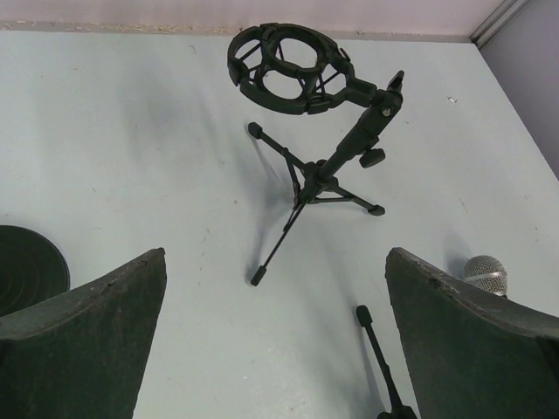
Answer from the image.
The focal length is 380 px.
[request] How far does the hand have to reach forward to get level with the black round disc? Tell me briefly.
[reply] 9.7 centimetres in the pointing direction.
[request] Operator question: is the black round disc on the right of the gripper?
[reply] nope
